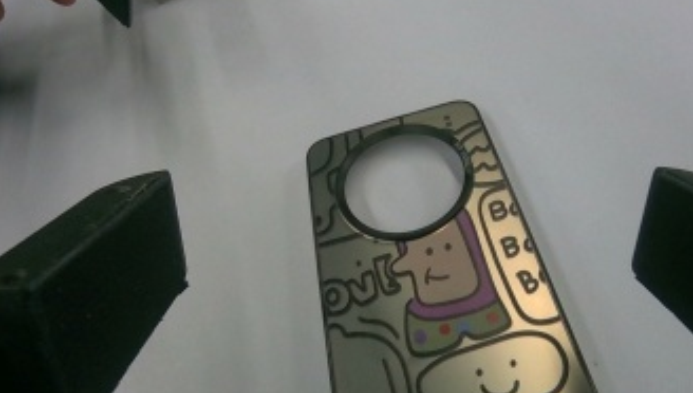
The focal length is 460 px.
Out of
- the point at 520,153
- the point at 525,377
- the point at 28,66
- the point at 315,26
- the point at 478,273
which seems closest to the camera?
the point at 525,377

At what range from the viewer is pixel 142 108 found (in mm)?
278

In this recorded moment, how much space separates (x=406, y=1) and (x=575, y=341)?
0.684ft

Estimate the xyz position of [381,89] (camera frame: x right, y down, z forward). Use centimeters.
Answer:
(1.8, -5.4, 23.3)

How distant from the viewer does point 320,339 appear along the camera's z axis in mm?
172

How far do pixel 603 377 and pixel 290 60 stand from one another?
21.7 centimetres

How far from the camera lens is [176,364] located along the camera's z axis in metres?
0.18

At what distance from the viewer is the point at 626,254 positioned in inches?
6.18

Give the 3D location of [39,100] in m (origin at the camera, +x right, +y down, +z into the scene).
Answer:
(-0.201, -0.063, 0.313)

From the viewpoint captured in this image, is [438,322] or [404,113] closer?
[438,322]

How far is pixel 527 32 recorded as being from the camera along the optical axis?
228 millimetres

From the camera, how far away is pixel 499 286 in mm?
153

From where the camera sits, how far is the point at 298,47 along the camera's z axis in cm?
27.0

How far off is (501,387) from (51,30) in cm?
39.6

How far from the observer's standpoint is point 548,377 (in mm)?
134

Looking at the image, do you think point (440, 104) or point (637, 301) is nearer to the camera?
point (637, 301)

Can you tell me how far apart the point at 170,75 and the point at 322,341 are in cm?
20.1
